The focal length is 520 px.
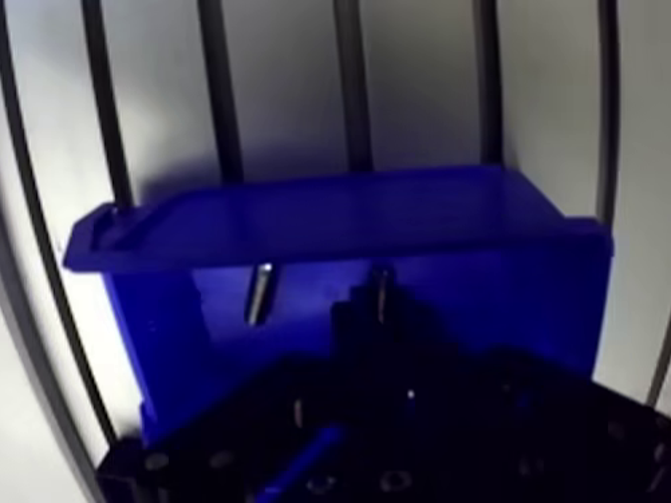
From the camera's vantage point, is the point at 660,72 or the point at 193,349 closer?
the point at 660,72

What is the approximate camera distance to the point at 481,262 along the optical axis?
0.649ft

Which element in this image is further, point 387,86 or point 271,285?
point 271,285

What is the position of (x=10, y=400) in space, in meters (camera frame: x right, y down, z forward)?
(-0.186, 0.087, 0.244)

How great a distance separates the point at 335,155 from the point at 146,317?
3.86 inches

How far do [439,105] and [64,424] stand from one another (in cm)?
26.0

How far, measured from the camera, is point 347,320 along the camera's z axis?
159 millimetres

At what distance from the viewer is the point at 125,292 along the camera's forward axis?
18.5 cm

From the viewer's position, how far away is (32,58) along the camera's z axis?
180 mm

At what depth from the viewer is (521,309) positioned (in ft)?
0.637

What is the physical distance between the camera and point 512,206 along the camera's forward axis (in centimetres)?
14.1

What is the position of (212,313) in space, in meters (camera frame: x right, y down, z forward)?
(-0.054, 0.027, 0.220)

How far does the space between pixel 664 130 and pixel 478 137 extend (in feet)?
0.272

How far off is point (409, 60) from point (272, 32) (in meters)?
0.050

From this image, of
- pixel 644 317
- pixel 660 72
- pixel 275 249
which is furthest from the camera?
pixel 644 317

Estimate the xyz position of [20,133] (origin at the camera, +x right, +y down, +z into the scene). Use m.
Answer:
(-0.142, -0.055, 0.198)

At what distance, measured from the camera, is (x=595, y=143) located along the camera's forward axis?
181 millimetres

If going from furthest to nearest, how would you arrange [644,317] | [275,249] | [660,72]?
[644,317]
[660,72]
[275,249]

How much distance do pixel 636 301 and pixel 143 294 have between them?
214 millimetres

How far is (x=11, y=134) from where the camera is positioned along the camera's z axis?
0.642 ft

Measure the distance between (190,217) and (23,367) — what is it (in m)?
0.154

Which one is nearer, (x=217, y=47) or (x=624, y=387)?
(x=217, y=47)

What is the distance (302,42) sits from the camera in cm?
17.5
